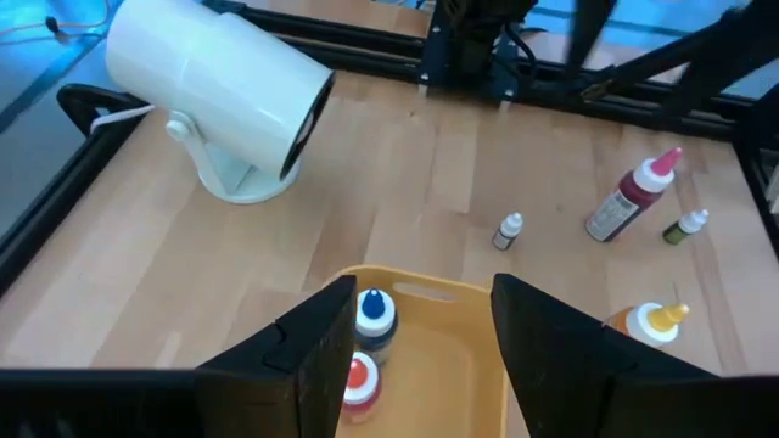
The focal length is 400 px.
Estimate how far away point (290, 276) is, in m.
0.359
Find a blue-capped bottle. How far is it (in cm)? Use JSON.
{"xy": [377, 314], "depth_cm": 24.5}
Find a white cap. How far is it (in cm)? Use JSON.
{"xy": [694, 219], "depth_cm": 38.1}
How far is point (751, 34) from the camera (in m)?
0.201
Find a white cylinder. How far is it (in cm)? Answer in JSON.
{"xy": [192, 59], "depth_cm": 28.5}
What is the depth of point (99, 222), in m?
0.374
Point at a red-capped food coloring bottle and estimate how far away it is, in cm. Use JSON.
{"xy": [645, 183], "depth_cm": 33.2}
